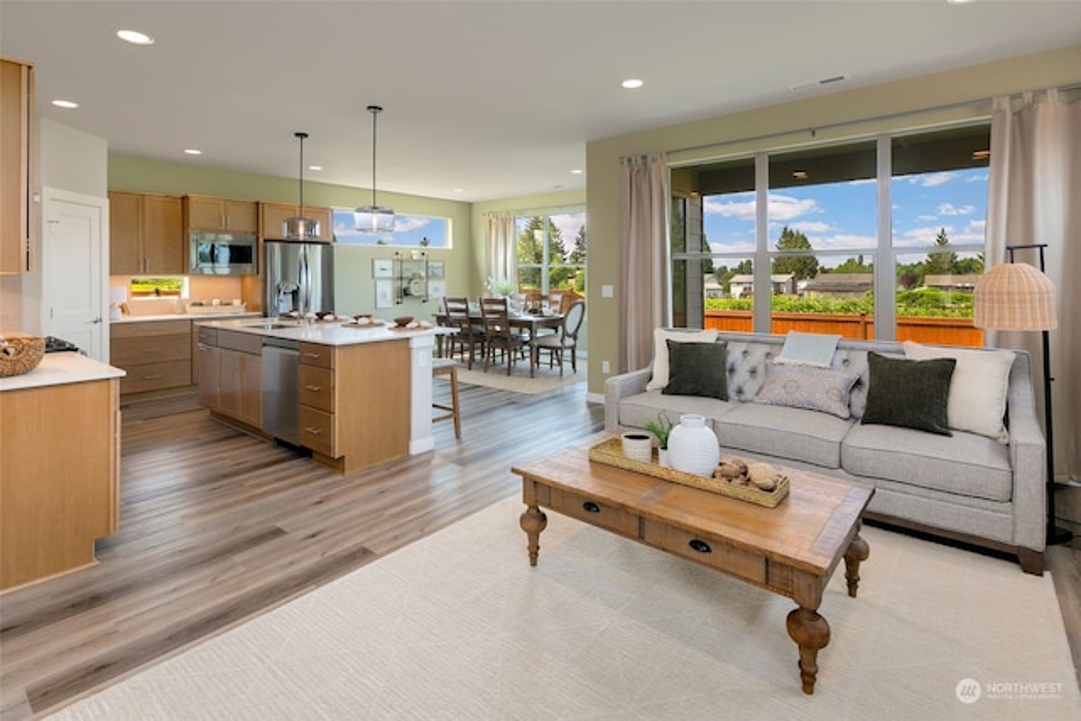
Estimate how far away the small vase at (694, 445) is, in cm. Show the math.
Endpoints: (694, 414), (694, 475)
Actual size ≈ 25.2 cm
Size in the image = 475 - 414 = 61 px
Focal length ≈ 580 px
Depth = focal length · actual size / size in the image = 580 · 25.2 / 61 = 239.6 cm
